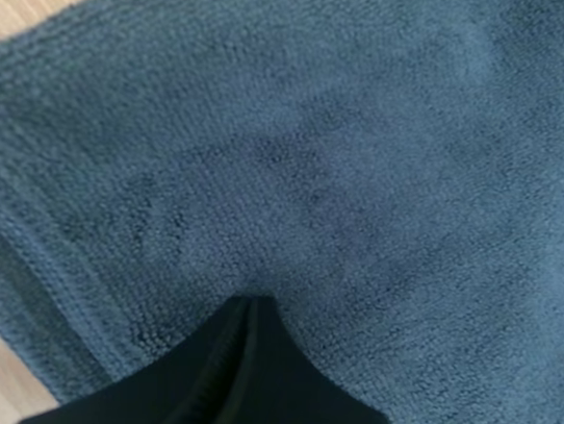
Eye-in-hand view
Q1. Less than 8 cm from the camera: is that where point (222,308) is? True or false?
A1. false

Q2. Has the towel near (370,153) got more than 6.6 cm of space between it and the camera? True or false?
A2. true

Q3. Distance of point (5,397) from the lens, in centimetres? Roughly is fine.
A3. Point (5,397) sits about 11 cm away.

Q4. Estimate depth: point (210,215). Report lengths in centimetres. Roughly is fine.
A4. That's 12 cm.

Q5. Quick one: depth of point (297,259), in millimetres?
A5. That's 125 mm.

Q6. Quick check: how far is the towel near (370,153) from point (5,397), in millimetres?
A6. I'd say 124 mm.

